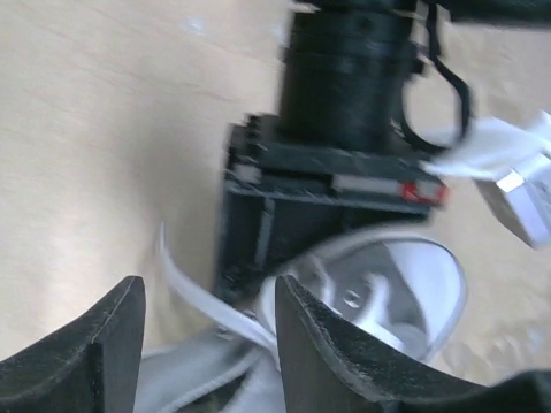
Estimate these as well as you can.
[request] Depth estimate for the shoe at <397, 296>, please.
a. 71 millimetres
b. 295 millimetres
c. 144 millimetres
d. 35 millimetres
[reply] b
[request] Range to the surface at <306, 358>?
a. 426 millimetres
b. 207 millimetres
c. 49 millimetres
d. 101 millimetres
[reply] d
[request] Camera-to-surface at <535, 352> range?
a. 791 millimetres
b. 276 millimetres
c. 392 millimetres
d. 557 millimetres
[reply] c
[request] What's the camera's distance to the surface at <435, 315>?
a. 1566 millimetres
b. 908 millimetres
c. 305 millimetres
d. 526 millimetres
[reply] c
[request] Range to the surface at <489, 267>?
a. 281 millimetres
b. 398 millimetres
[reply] b
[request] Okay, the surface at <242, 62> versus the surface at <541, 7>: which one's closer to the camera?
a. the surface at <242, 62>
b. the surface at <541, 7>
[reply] b
